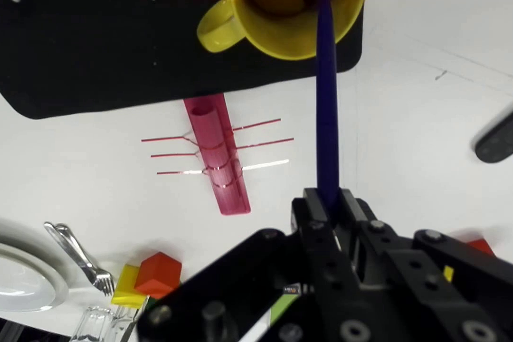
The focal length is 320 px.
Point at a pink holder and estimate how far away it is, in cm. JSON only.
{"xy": [217, 156], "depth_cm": 37.0}
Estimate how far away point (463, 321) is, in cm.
7.1
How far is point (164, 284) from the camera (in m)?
0.506
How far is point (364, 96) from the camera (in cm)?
35.1
